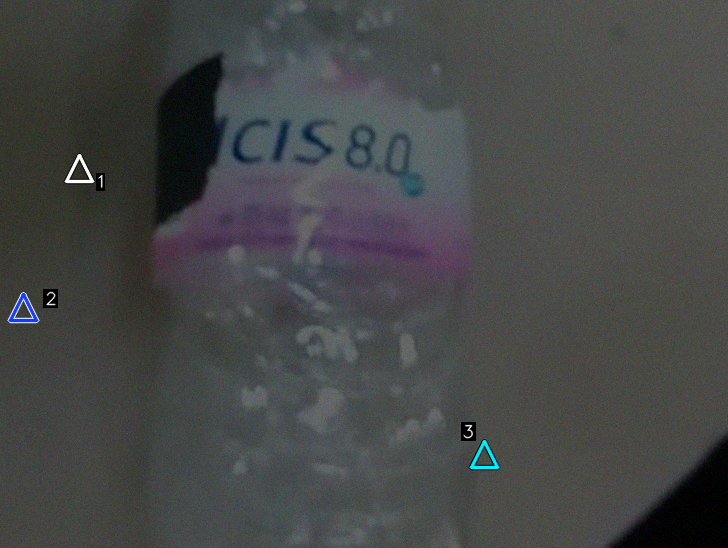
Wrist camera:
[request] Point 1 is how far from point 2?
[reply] About 3.0 centimetres.
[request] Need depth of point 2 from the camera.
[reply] About 18.7 centimetres.
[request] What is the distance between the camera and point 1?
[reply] About 19.4 centimetres.
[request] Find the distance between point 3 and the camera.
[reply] About 21.4 centimetres.
